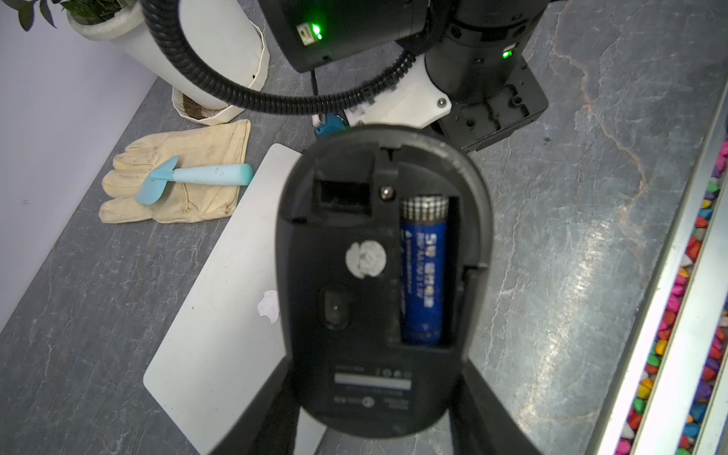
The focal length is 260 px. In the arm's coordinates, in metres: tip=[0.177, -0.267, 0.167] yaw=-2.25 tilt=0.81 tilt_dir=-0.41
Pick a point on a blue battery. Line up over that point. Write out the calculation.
Blue battery: at (423, 211)
Spot straight below the gripper: (367, 368)
Error right in the image ≈ 0.027 m
Error up in the image ≈ 0.042 m
Image right, in the arm's axes = (cos(yaw), sin(yaw)) = (cos(-2.25), sin(-2.25)) = (-0.628, -0.778)
Image up, in the arm's axes = (-sin(yaw), cos(yaw)) = (0.778, -0.628)
Move = error right · image right + error up · image up = 0.027 · (-0.628, -0.778) + 0.042 · (0.778, -0.628) = (0.016, -0.047) m
New position = tip + move = (0.177, -0.267) + (0.016, -0.047) = (0.193, -0.314) m
Length of the move = √(0.016² + (-0.047)²) = 0.050 m
Lined up already (within 0.02 m)? 0.050 ≥ 0.02, so no
